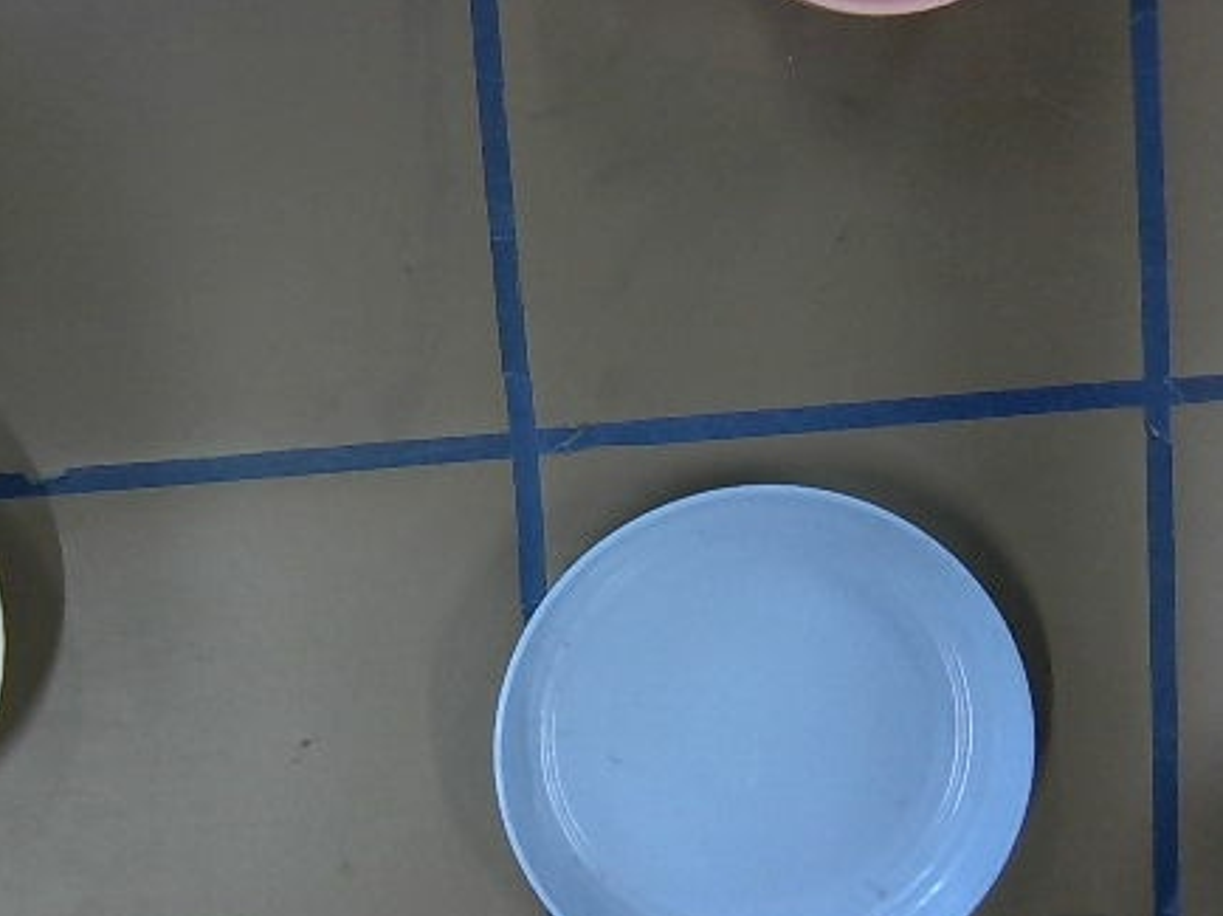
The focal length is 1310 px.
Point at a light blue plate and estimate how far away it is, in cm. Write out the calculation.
Location: (767, 717)
Edge pixels: (497, 746), (1032, 746)
Size in the image = 1032 - 497 = 535 px
Physical size ~ 19.8 cm
Depth = focal length * physical size / size in the image = 1310 * 19.8 / 535 = 48.5 cm
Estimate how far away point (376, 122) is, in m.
0.477
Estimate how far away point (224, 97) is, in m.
0.477
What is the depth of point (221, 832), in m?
0.510
